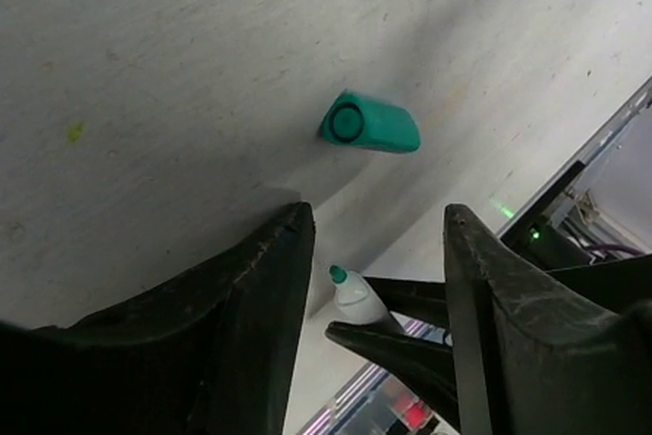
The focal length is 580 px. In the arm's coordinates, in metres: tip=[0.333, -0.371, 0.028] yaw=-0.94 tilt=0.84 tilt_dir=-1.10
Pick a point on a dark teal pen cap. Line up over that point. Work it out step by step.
Dark teal pen cap: at (358, 122)
Where the gripper would land: (331, 178)
Offset right in the image ≈ 0.006 m
Offset up in the image ≈ 0.028 m
Image right, in the arm's axes = (cos(yaw), sin(yaw)) = (cos(-0.94), sin(-0.94)) = (0.590, -0.808)
Image up, in the arm's axes = (-sin(yaw), cos(yaw)) = (0.808, 0.590)
Move = offset right * image right + offset up * image up = 0.006 * (0.590, -0.808) + 0.028 * (0.808, 0.590) = (0.026, 0.012) m
Goal = tip + move = (0.333, -0.371) + (0.026, 0.012) = (0.359, -0.359) m
Distance to move = sqrt(0.026^2 + 0.012^2) = 0.029 m
Already lined up (within 0.02 m)? 0.029 >= 0.02, so no
